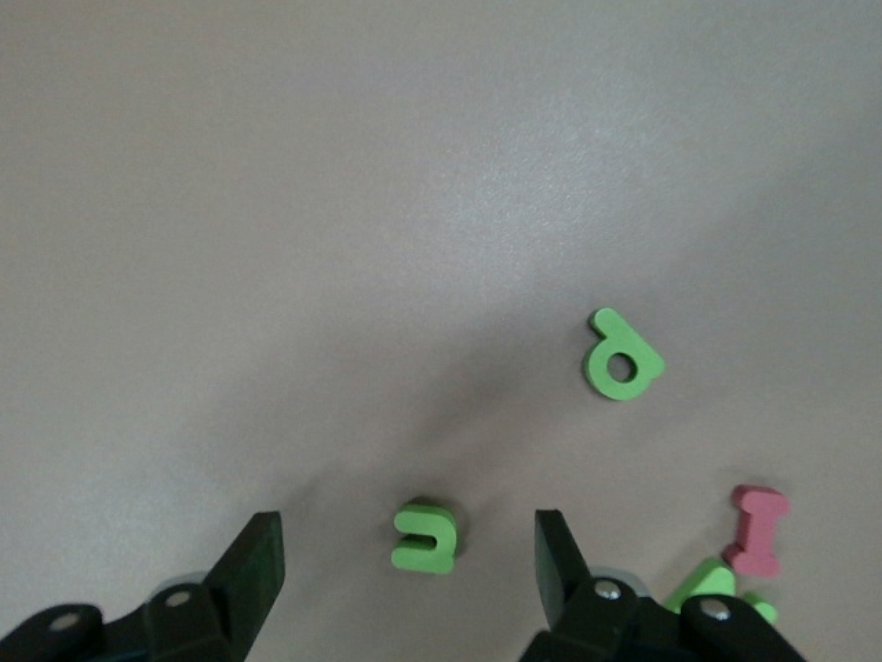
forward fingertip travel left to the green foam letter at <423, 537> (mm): 44
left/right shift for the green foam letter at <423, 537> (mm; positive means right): +3
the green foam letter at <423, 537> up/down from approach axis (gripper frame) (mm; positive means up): -26
